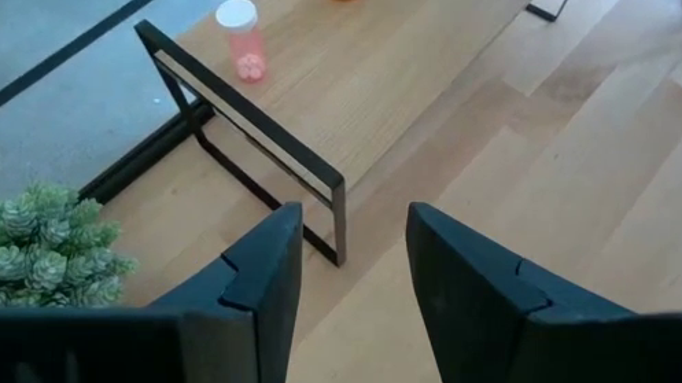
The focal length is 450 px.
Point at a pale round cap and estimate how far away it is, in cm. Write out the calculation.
Location: (235, 13)
Edges: (216, 15), (257, 15)
Apparent size = 257 − 216 = 41 px
Physical size ≈ 2.7 cm
Depth = focal length × physical size ÷ apparent size = 450 × 2.7 ÷ 41 = 29.6 cm
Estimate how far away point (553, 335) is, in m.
0.05
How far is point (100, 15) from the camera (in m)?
1.65
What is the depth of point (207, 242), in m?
0.43
